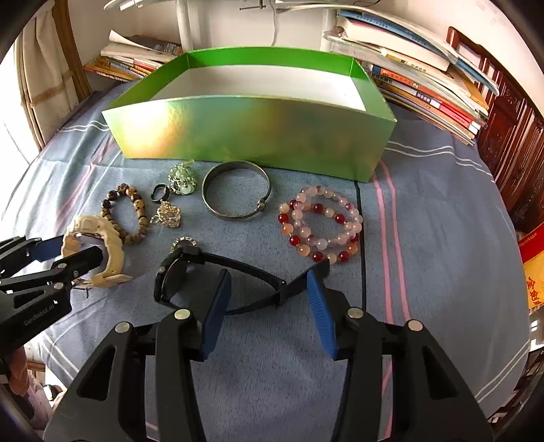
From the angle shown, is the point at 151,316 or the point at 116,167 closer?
the point at 151,316

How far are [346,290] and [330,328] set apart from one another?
70mm

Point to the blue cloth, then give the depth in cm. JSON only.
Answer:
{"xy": [425, 211], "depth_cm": 16.6}

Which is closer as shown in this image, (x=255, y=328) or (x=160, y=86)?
(x=255, y=328)

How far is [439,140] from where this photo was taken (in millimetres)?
216

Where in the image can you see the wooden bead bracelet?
(128, 213)

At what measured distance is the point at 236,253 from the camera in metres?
0.148

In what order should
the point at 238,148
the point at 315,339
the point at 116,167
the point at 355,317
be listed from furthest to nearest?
the point at 116,167 → the point at 238,148 → the point at 315,339 → the point at 355,317

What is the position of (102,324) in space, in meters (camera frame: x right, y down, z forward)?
(-0.131, 0.082, 0.110)

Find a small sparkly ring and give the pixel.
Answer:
[184,242]

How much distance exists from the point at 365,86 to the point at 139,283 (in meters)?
0.295

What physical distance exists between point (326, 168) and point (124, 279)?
0.626 ft

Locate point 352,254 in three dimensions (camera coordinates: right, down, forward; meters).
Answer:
(0.061, 0.025, 0.144)

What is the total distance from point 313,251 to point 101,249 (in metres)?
0.183

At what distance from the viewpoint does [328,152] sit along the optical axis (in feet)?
0.530

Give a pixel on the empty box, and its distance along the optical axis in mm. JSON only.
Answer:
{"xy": [252, 136], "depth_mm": 161}

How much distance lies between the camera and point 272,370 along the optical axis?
104 millimetres

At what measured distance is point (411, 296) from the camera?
0.415 ft

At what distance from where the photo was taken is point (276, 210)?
6.59 inches

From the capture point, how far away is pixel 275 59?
250 mm

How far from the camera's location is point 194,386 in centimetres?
9.6

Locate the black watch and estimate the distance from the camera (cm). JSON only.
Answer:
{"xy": [177, 275], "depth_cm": 12.0}
